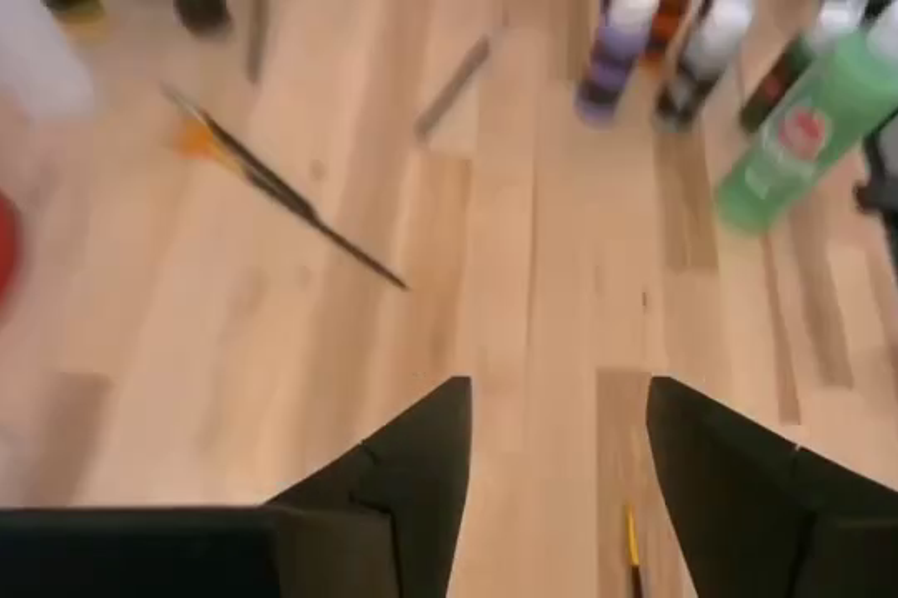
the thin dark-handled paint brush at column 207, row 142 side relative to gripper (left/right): left
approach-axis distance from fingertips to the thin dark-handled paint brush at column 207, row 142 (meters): 0.268
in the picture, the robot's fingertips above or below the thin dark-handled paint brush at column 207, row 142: below
